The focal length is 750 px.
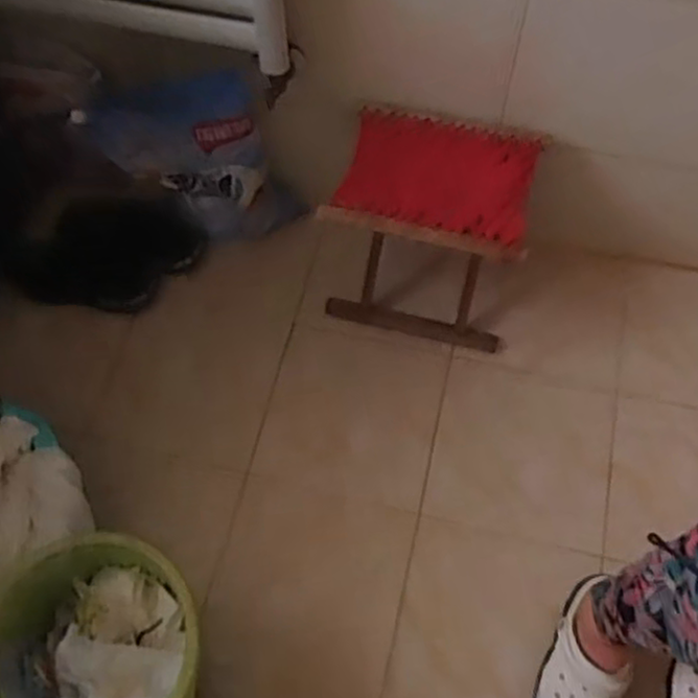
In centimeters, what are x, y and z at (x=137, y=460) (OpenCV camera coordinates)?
(-35.7, 18.8, 126.0)

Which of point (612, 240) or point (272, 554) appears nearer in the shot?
point (272, 554)

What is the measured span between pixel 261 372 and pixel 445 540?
1.470 ft

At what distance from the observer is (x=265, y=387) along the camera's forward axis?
1.375 m

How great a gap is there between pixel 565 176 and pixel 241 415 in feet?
2.305

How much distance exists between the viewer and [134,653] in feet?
3.084

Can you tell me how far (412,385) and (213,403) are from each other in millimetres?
361

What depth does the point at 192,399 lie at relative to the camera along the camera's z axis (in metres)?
1.342

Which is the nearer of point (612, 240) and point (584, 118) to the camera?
point (584, 118)

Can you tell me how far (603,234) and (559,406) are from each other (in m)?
0.333

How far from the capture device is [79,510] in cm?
103.7

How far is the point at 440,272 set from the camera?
139.0 centimetres

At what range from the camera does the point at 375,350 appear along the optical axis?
1.388m

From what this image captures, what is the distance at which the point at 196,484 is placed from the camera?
1286mm

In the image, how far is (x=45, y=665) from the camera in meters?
1.008

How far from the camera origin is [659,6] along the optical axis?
1032 mm

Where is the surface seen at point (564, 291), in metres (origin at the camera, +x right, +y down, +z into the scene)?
(0.403, -0.108, 1.394)

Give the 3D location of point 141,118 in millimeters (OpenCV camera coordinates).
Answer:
(-350, -389, 1259)

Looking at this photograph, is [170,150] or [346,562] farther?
[170,150]

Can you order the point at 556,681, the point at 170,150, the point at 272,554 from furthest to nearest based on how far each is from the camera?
the point at 170,150 > the point at 272,554 > the point at 556,681

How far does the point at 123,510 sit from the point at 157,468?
0.282ft

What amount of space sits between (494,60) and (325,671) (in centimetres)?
94.8

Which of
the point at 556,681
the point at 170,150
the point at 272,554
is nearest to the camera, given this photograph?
the point at 556,681
